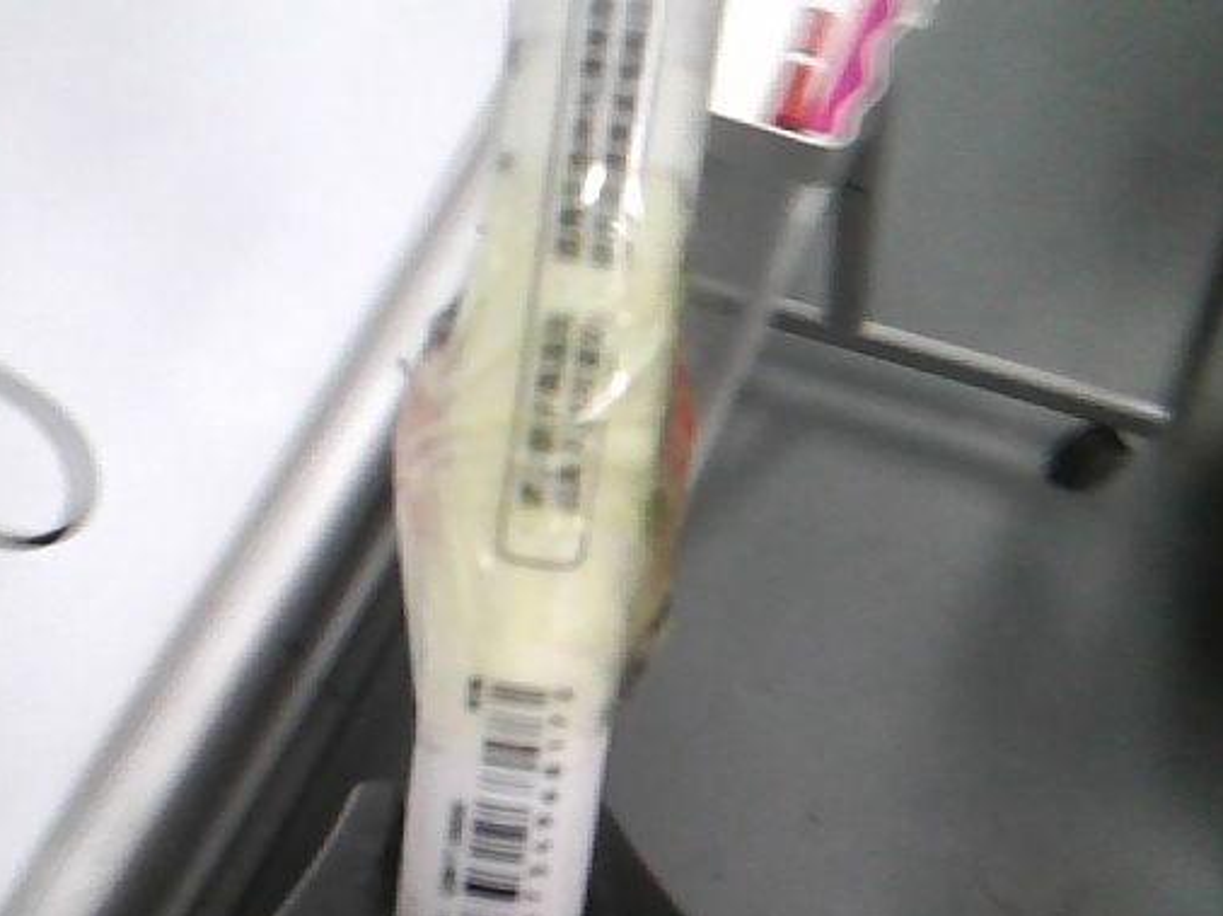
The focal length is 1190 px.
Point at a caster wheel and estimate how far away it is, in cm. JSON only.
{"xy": [1081, 445], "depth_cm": 114.5}
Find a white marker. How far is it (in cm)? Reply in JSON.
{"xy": [537, 607], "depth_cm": 8.1}
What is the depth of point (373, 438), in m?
0.305
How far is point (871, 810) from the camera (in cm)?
102.8
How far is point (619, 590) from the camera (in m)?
0.082
